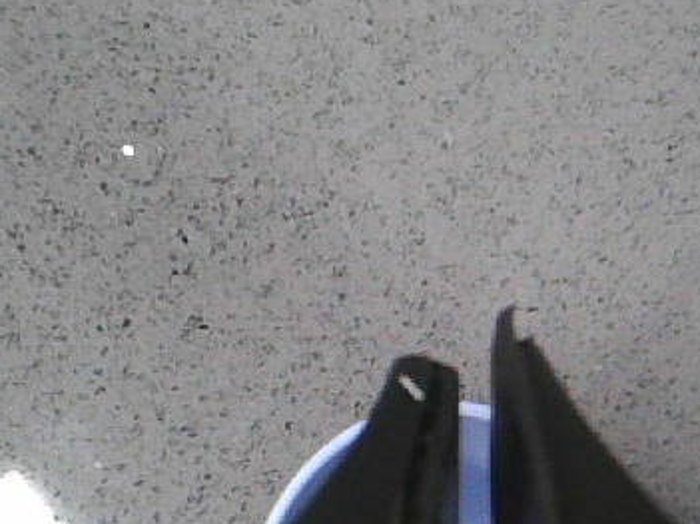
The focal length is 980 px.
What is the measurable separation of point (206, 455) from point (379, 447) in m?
0.24

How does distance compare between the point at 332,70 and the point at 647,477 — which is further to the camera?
the point at 332,70

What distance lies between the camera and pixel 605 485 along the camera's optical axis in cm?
8.3

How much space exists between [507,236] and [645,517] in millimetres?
271

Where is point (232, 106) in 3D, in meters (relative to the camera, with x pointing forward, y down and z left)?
(0.374, -0.059, 0.044)

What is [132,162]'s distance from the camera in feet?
1.21

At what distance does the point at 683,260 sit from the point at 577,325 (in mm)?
46

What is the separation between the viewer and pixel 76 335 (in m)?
0.34

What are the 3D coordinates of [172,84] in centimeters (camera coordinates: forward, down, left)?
(38.0, -6.8, 6.8)

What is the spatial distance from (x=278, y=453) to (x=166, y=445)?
36 millimetres

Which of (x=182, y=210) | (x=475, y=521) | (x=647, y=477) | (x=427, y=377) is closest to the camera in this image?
(x=427, y=377)

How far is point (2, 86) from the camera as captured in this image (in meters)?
0.39

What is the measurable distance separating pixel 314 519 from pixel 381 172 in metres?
0.28

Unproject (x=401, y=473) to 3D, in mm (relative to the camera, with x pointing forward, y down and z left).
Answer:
(88, 18, -5)

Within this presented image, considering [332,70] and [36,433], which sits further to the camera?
[332,70]

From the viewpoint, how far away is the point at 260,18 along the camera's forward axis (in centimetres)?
38.9

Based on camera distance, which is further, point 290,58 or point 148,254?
point 290,58

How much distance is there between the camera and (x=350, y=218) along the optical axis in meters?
0.35

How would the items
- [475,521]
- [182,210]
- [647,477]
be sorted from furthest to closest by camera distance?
[182,210], [647,477], [475,521]

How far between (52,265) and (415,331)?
0.419 feet

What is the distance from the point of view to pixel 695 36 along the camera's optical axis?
0.37 meters

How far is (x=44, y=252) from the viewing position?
1.174ft

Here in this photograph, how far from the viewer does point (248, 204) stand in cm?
35.8
